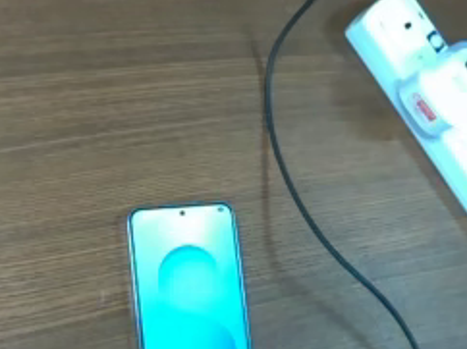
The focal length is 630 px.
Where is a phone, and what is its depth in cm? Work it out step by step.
Pixel: (192, 324)
Opposite edges: (137, 331), (246, 318)
Apparent size = sqrt((246 - 137)**2 + (331 - 318)**2) = 110 px
True size ~ 7.0 cm
Depth = focal length * true size / apparent size = 630 * 7.0 / 110 = 40.1 cm
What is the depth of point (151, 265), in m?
0.39
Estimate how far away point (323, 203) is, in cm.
44.8
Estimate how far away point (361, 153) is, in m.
0.47
